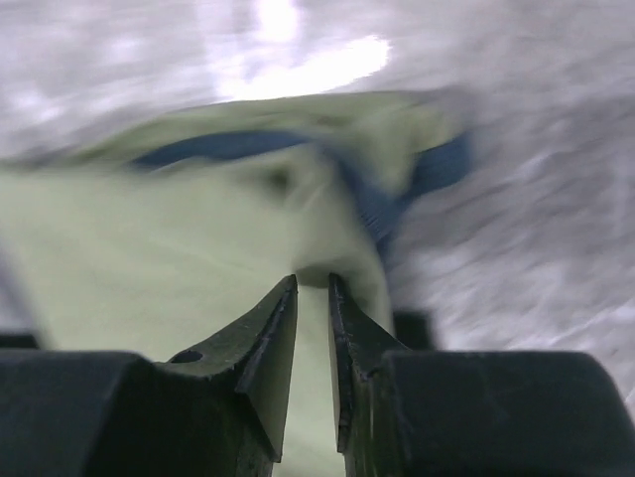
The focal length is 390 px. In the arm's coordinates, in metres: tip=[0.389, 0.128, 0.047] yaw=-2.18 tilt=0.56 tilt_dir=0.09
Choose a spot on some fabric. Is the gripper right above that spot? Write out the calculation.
Fabric: at (151, 236)
Going straight down, the gripper lands at: (311, 284)
Offset right in the picture ≈ -0.082 m
Offset up in the picture ≈ 0.005 m
Picture right, in the arm's axes = (cos(yaw), sin(yaw)) = (cos(-2.18), sin(-2.18)) = (-0.572, -0.820)
Picture up, in the arm's axes = (-sin(yaw), cos(yaw)) = (0.820, -0.572)
Move = offset right × picture right + offset up × picture up = -0.082 × (-0.572, -0.820) + 0.005 × (0.820, -0.572) = (0.051, 0.064) m
Target = tip + move = (0.389, 0.128) + (0.051, 0.064) = (0.440, 0.192) m
Length of the move = √(0.051² + 0.064²) = 0.082 m
Lined up (within 0.02 m)? 0.082 ≥ 0.02, so no
